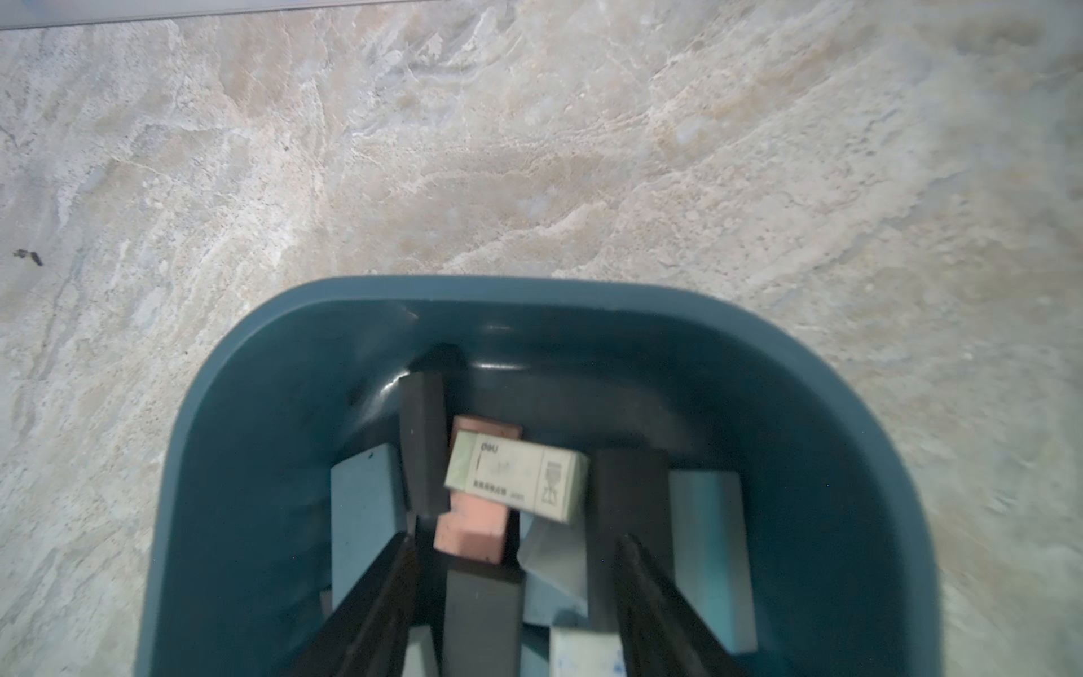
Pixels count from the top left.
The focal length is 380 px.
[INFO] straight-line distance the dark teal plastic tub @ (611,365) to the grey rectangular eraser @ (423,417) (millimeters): 66
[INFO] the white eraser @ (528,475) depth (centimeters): 11
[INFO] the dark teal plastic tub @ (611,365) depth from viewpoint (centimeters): 13
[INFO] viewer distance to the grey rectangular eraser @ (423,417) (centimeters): 13
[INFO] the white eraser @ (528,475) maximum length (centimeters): 4
